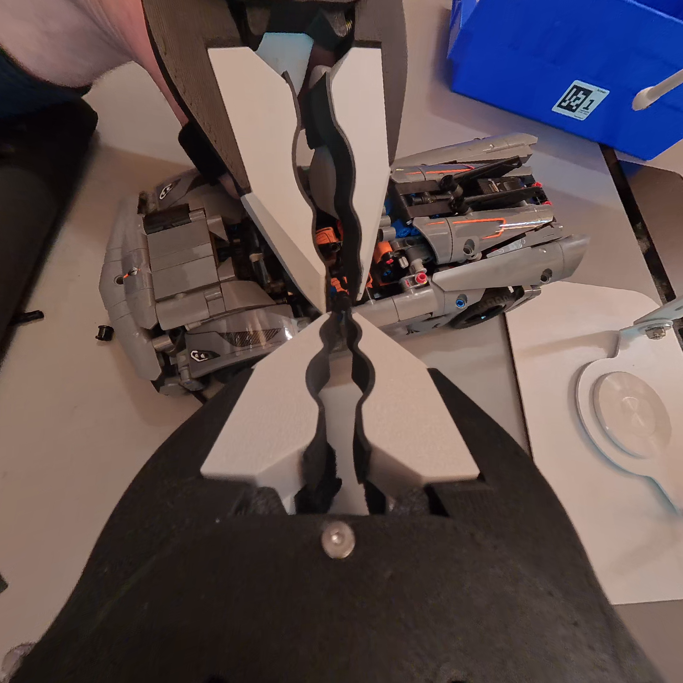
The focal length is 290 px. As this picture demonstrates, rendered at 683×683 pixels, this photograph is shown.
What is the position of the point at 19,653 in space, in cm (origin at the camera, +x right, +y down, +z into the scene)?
(-14.0, 13.5, 12.4)

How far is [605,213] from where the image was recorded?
0.996 ft

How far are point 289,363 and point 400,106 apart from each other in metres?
0.119

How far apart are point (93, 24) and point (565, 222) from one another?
14.66 inches

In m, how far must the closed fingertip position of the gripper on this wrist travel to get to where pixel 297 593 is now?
0.122

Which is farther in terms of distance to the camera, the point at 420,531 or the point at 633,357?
the point at 633,357

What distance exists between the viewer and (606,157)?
0.344 metres

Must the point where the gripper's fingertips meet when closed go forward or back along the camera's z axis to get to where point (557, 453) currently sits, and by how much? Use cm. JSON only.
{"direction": "forward", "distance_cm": 4.7}

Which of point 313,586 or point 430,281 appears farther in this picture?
point 430,281

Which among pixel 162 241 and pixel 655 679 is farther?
pixel 162 241

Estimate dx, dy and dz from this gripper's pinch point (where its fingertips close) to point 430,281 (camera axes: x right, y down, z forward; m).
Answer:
(0.052, -0.020, 0.015)

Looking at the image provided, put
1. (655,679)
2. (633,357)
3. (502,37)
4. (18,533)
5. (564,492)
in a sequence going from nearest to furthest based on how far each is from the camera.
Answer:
(655,679), (18,533), (564,492), (633,357), (502,37)

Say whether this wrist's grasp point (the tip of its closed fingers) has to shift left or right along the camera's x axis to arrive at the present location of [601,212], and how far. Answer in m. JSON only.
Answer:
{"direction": "right", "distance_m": 0.274}

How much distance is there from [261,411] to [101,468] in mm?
138

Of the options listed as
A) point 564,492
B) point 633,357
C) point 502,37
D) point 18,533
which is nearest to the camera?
point 18,533

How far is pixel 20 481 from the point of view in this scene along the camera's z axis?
0.145 m

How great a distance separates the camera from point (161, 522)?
2.16 inches

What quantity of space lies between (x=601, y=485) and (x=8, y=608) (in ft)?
1.103

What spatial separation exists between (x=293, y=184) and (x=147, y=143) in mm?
202

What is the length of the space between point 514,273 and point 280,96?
154 mm

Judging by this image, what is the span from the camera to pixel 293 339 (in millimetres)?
108

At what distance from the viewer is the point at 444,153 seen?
194mm

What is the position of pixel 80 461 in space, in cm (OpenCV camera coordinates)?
(-13.8, 6.4, 15.2)

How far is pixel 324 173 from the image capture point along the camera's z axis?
15.1 centimetres

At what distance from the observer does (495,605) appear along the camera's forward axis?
42 millimetres

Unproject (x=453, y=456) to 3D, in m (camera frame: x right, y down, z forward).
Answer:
(0.026, 0.027, 0.068)

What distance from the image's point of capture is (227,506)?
58mm
